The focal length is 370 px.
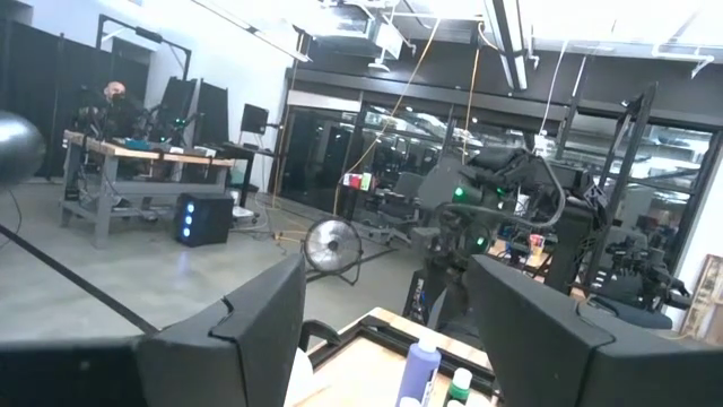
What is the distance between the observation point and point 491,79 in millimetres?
4805

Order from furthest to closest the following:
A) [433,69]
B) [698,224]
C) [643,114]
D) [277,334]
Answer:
[433,69] > [698,224] > [643,114] > [277,334]

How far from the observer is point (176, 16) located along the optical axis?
14.318 feet

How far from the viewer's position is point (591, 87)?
430.3 centimetres

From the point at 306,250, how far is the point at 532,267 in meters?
2.140

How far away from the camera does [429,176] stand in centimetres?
51.5

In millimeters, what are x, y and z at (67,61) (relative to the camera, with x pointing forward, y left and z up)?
(3718, 3044, 1493)

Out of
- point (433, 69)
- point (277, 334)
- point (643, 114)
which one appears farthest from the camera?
point (433, 69)

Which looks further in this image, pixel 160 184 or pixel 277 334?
pixel 160 184

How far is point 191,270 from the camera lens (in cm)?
304.7

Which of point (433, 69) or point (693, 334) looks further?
point (433, 69)

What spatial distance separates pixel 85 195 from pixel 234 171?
1670 mm

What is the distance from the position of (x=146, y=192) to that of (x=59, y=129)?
142.9 cm

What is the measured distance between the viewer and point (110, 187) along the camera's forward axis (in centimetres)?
307.3

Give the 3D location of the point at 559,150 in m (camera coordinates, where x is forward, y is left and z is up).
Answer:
(4.242, -2.284, 0.655)

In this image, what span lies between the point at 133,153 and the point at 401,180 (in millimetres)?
3101

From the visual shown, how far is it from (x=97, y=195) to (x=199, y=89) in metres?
1.484

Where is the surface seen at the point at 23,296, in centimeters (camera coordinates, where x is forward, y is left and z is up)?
(217.4, 204.3, -53.7)

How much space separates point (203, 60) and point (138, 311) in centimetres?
350.5

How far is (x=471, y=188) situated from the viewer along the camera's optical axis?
1.634ft

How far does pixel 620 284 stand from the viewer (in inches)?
88.43

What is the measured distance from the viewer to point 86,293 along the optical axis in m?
2.352

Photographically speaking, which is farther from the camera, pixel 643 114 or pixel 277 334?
pixel 643 114
